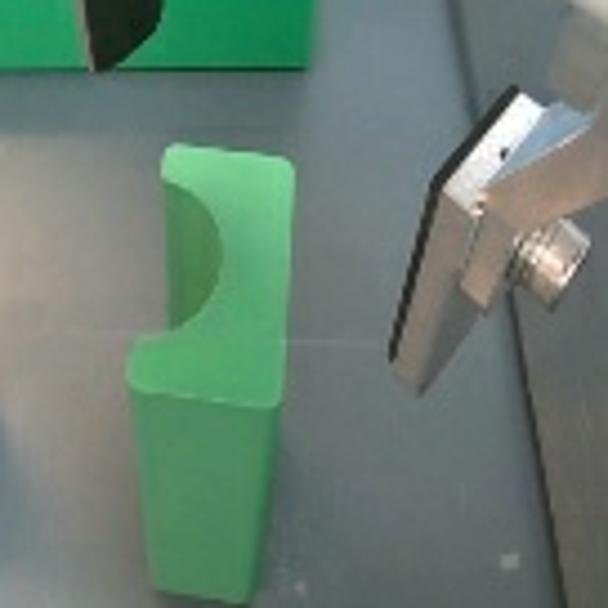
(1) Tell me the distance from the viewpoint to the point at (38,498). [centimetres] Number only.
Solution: 24.1
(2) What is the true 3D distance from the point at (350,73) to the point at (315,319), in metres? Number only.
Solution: 0.120
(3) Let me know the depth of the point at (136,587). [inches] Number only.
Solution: 9.2
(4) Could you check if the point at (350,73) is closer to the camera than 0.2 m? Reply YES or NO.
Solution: NO
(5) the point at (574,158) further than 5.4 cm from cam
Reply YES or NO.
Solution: YES
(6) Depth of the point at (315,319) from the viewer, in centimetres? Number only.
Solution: 29.2
